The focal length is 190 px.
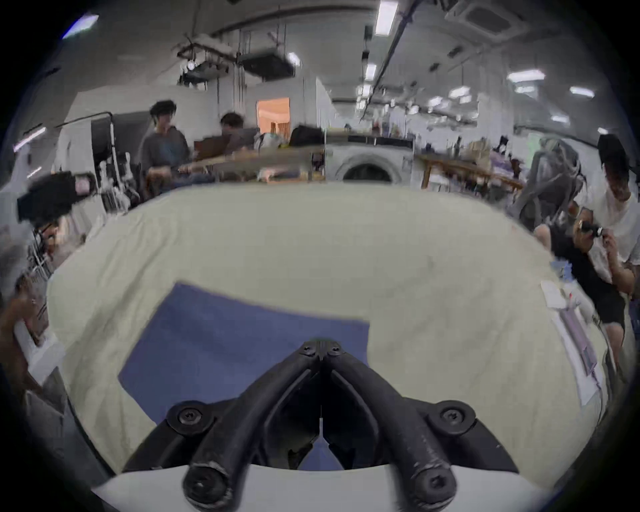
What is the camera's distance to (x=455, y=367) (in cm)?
14.4

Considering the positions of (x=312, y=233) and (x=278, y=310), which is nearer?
(x=278, y=310)

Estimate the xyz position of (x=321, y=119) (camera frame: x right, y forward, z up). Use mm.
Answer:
(55, 5328, 4621)

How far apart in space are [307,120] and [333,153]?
16.818 feet

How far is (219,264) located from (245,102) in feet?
22.087

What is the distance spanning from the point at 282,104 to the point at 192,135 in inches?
111.26

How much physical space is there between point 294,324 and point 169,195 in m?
1.254

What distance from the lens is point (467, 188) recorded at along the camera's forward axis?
3506mm

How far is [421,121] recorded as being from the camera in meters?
5.443

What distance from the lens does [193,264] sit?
0.303 m

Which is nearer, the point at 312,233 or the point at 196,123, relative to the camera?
the point at 312,233

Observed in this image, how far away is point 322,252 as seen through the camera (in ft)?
1.097

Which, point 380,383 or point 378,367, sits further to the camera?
point 378,367

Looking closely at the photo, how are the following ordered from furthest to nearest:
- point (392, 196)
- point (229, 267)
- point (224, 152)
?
point (224, 152) > point (392, 196) > point (229, 267)

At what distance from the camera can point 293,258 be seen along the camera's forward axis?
1.050 feet

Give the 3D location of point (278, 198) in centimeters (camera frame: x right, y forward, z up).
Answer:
(-14.6, 64.2, 20.3)

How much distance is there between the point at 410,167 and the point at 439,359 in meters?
1.235

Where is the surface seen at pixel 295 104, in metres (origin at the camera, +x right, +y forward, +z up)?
(-0.745, 4.501, 4.588)

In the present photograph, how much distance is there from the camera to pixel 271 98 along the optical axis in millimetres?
4406

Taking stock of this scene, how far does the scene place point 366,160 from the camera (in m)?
1.099

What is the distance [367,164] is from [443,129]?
7.527 m

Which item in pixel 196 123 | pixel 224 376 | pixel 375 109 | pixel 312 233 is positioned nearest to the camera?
pixel 224 376

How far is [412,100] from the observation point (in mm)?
5117
